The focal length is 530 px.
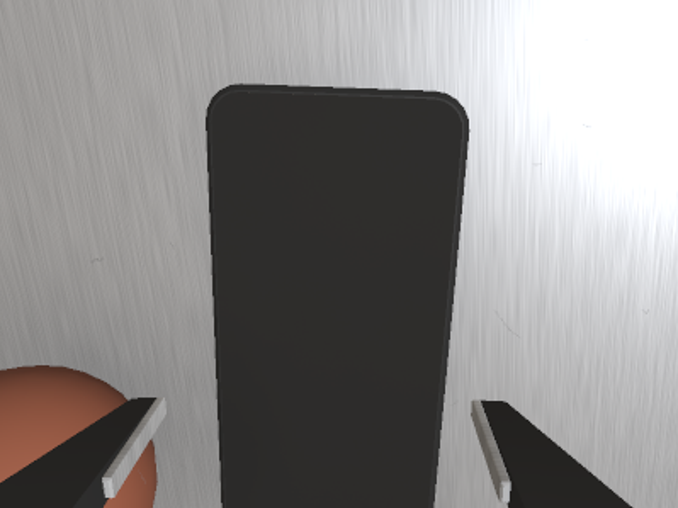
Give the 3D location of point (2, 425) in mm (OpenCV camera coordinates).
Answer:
(-77, 39, 125)

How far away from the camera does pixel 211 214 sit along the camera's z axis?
0.478 ft

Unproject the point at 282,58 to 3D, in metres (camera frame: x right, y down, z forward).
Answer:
(-0.015, -0.051, 0.139)

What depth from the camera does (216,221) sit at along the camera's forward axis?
0.476 feet

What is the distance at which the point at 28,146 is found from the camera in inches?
6.00

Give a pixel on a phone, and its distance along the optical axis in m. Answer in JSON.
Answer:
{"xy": [333, 303], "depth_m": 0.149}

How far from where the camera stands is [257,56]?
0.139 meters

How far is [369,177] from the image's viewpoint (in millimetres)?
138

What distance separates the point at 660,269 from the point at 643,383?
0.118 feet

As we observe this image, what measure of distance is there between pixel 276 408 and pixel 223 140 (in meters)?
0.080

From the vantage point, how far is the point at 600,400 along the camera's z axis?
0.160 m

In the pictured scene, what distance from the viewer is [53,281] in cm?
16.4

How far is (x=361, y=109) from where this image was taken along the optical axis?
133 mm

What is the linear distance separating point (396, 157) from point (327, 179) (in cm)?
1.9
